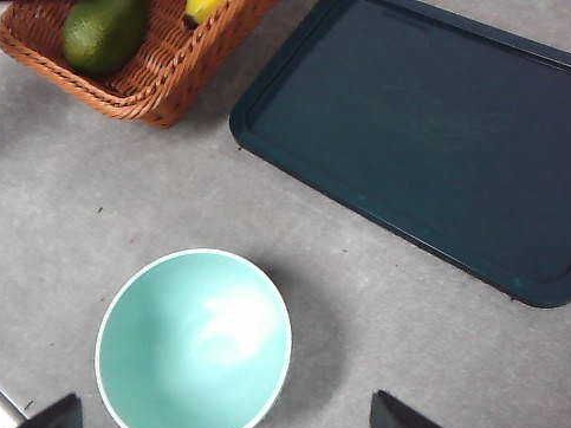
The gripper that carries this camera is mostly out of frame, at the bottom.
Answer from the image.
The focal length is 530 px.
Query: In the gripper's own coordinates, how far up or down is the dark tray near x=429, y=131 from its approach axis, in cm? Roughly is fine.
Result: The TCP, moving up or down in gripper coordinates to center on the dark tray near x=429, y=131, needs to go 4 centimeters up.
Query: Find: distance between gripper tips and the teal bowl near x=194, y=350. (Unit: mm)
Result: 241 millimeters.
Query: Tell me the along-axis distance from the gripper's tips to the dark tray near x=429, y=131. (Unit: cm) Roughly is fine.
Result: I'd say 28 centimeters.
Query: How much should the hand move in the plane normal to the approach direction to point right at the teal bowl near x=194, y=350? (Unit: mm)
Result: Aligning the claw with the teal bowl near x=194, y=350 in gripper coordinates takes 22 millimeters to the left and 102 millimeters down.
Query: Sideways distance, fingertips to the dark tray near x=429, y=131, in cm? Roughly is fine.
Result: 14 centimeters to the right to line up with the dark tray near x=429, y=131.
